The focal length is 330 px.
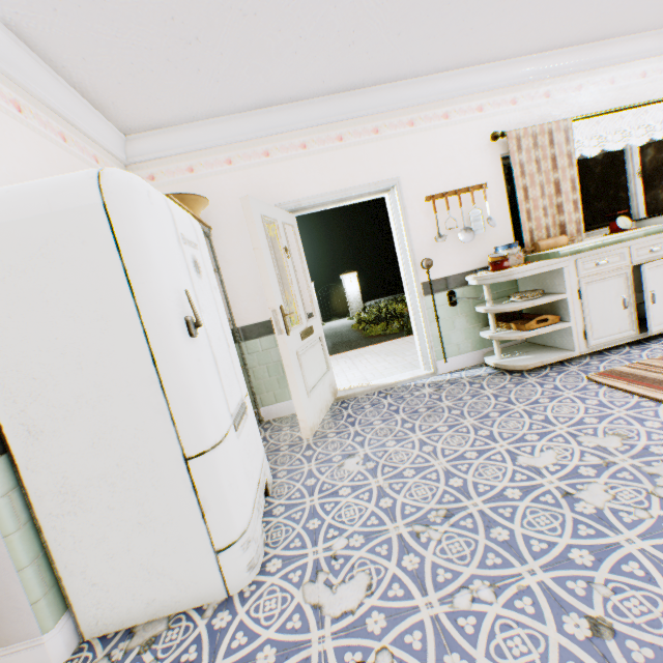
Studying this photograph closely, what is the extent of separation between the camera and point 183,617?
1.53 m

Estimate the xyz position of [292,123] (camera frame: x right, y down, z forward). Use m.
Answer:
(-0.41, -2.17, 3.46)

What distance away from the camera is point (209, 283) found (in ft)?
6.90

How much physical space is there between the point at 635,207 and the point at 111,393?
5749 mm

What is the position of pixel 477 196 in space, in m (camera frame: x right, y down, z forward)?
(1.66, -1.55, 3.79)

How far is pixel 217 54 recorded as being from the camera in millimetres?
2500

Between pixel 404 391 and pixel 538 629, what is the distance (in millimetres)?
2577

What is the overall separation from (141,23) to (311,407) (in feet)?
9.87

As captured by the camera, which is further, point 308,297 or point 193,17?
point 308,297

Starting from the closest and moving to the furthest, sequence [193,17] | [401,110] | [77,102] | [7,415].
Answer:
1. [7,415]
2. [193,17]
3. [77,102]
4. [401,110]

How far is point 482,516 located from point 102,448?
185 cm

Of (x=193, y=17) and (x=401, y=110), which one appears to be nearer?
(x=193, y=17)

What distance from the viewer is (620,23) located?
336cm

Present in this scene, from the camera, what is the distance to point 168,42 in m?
2.29

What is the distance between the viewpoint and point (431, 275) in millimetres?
3840

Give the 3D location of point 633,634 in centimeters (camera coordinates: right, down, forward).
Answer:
(98, 98, 108)

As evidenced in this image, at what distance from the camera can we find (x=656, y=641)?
3.42ft

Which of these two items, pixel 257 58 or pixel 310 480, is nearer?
pixel 310 480

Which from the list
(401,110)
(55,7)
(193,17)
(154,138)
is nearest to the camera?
(55,7)

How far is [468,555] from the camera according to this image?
150 cm

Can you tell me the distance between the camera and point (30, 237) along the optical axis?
1331 mm

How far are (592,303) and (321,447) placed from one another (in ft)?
9.84

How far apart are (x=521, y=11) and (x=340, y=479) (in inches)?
162
